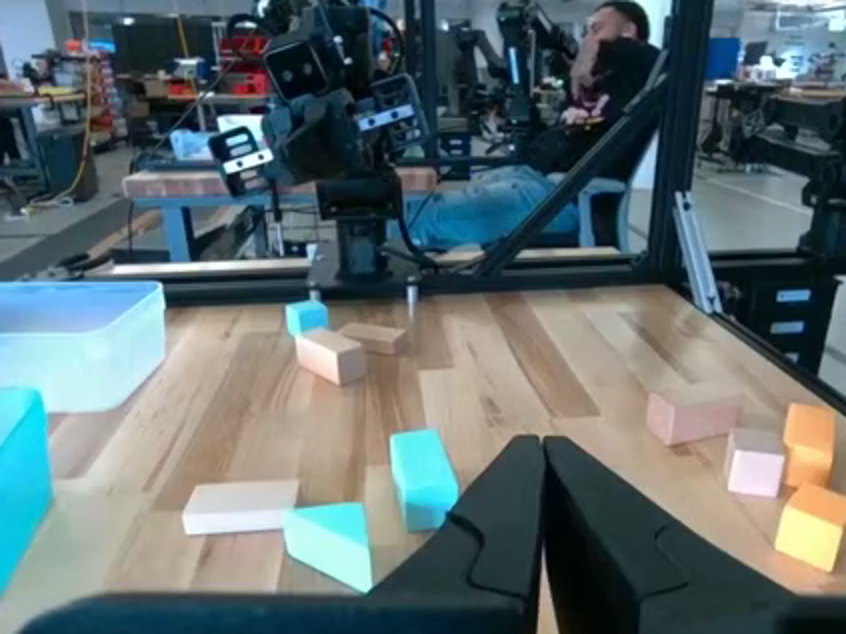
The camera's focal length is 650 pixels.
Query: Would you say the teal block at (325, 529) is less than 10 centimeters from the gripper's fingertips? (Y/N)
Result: N
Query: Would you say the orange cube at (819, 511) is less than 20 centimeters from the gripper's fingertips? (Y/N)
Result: N
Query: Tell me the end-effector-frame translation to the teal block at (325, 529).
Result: 9.5 centimeters left, 13.6 centimeters down, 17.7 centimeters forward
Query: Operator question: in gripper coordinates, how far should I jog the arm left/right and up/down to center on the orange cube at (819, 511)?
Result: 16.1 centimeters right, 13.8 centimeters down
